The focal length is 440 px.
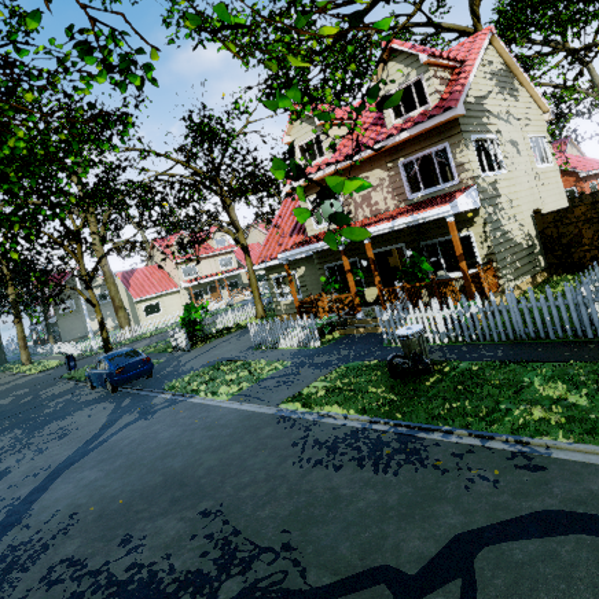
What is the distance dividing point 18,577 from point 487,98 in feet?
57.4

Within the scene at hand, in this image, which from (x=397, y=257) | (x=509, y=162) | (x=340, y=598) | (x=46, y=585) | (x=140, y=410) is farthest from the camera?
(x=397, y=257)

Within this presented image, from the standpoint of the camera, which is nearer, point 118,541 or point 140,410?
point 118,541

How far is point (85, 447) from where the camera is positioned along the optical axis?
38.8ft

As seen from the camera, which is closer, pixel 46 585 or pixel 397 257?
pixel 46 585

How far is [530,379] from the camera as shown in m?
8.25

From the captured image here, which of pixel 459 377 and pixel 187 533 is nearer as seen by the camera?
pixel 187 533

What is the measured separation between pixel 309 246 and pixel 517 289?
24.1 ft

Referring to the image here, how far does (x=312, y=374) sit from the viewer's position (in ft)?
41.1

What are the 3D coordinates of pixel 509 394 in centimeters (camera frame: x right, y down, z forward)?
(365, 161, 795)

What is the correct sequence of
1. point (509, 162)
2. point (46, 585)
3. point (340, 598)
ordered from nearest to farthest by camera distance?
point (340, 598), point (46, 585), point (509, 162)

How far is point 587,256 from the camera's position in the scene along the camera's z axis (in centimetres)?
1519

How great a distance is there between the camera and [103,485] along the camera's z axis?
9018 millimetres

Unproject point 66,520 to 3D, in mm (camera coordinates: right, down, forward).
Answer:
(-3996, 3716, 8000)

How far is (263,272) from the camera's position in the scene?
58.2 metres

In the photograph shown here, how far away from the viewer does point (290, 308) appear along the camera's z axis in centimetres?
2335

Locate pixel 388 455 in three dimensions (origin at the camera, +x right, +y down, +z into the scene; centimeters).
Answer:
(137, 237, 717)

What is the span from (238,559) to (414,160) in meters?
13.1

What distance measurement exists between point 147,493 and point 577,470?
664 centimetres

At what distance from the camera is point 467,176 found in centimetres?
1374

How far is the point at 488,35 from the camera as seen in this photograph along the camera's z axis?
1520 centimetres

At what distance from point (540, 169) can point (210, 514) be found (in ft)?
57.2

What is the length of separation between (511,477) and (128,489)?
6.51 meters
